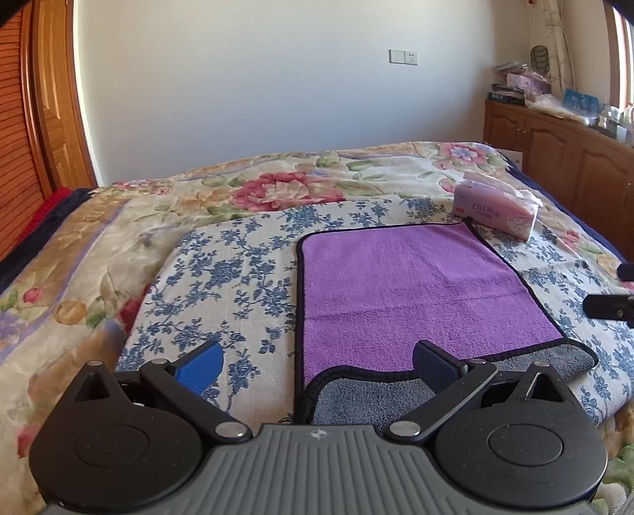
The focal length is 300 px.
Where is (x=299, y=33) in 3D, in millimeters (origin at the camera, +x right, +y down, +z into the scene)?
(-111, -1304, 1205)

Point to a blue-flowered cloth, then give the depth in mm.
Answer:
(238, 277), 382 mm

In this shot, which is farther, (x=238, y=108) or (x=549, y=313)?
(x=238, y=108)

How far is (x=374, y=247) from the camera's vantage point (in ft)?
1.38

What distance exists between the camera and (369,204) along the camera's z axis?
0.55 metres

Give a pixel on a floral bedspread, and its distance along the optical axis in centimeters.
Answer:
(99,246), 49.4 centimeters

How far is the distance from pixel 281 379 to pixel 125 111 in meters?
1.87

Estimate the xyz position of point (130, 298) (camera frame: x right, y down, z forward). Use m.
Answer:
(-0.298, 0.038, 0.393)

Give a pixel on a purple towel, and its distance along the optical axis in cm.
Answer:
[408, 293], 32.7 cm

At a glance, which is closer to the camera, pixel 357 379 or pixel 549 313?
pixel 357 379

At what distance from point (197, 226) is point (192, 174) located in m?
0.43

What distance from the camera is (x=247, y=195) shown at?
69.4 centimetres

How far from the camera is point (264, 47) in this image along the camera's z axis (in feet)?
4.04

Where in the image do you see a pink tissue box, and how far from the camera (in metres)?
(497, 210), 0.437 metres

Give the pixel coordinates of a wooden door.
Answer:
(23, 119)

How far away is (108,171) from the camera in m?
1.48

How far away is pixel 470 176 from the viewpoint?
1.479 ft

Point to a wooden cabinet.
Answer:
[571,155]

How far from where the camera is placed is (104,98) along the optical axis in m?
1.19

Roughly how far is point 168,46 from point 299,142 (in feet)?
3.31

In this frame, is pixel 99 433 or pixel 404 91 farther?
pixel 404 91

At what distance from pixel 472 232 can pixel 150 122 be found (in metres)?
1.76

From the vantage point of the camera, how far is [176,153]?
4.968 ft
